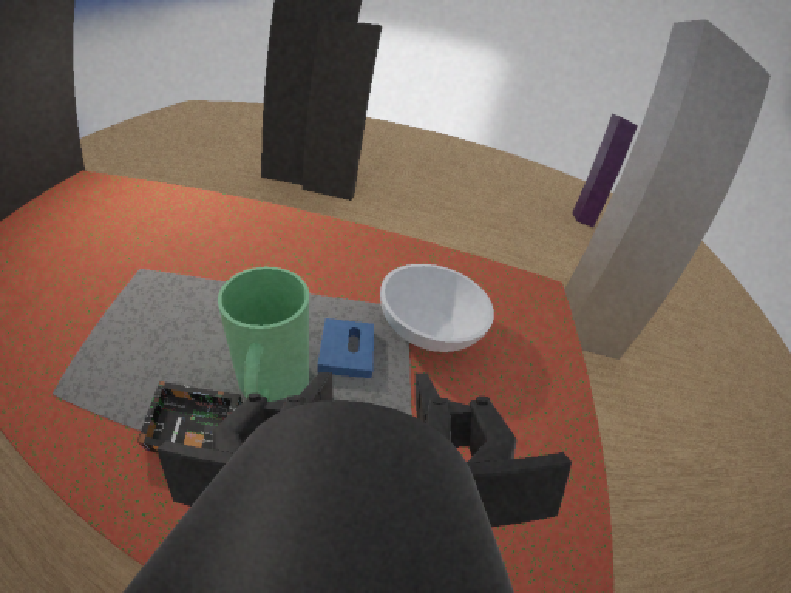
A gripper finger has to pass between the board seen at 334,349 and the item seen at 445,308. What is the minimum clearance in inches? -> 0.6 inches.
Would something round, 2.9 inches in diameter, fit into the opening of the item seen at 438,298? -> Yes.
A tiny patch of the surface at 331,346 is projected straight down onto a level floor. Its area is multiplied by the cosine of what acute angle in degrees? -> 0 degrees.
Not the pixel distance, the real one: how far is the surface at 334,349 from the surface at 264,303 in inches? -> 3.4 inches.
